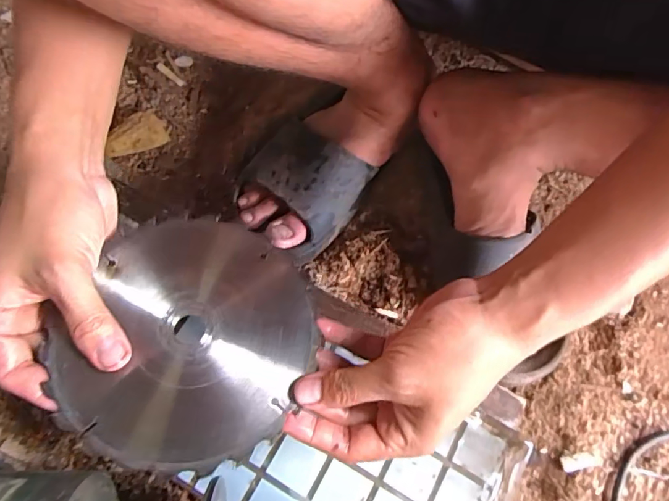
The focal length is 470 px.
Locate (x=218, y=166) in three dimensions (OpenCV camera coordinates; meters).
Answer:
(-0.126, -0.091, 0.503)

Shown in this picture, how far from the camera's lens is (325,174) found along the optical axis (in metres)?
0.44

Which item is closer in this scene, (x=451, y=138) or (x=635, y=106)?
(x=635, y=106)

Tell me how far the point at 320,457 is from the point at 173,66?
0.44 meters

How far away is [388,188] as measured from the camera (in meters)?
0.50

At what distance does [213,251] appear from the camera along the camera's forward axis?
32.7cm

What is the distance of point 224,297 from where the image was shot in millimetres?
315

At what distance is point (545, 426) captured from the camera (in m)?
0.42

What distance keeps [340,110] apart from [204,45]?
21.8cm

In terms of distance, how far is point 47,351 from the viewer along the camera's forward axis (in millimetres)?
278

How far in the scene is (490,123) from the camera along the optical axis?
38.3 centimetres

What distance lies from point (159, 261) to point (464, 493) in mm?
288

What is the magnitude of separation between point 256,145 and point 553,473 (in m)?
0.42

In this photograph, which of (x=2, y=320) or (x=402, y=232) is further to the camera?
(x=402, y=232)

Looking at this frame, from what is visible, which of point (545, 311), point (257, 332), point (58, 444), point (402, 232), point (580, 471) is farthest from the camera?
point (402, 232)

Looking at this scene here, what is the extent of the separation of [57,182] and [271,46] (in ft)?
0.50

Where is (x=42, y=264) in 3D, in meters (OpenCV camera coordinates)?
(-0.163, 0.008, 0.257)

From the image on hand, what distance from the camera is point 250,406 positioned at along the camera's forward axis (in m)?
0.28

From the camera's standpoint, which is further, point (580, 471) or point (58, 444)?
point (580, 471)

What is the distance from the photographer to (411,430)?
274 mm

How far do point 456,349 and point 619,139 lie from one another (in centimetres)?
20.9

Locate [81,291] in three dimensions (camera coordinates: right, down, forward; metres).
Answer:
(-0.147, 0.024, 0.267)

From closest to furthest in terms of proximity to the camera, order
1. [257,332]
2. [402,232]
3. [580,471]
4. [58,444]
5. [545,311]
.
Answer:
[545,311] → [257,332] → [58,444] → [580,471] → [402,232]
